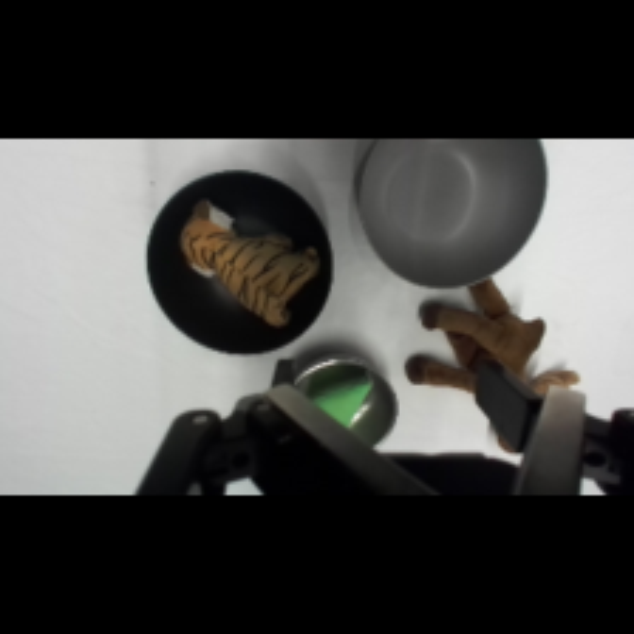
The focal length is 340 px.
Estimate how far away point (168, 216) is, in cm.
31.7
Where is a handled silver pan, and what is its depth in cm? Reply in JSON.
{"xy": [341, 397], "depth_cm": 35.9}
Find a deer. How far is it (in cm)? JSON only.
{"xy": [488, 341], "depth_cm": 36.7}
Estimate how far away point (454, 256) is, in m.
0.38
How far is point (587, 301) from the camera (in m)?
0.42
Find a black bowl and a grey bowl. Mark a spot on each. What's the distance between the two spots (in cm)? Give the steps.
Black bowl: pixel (202, 315), depth ~ 36.7 cm
Grey bowl: pixel (451, 205), depth ~ 37.4 cm
Offset across the image ~ 29.6 cm
Depth offset = 37.4 - 36.7 = 0.7 cm
Straight-line distance = sqrt(offset across the image**2 + depth offset**2) = sqrt(29.6**2 + 0.7**2) = 29.6 cm
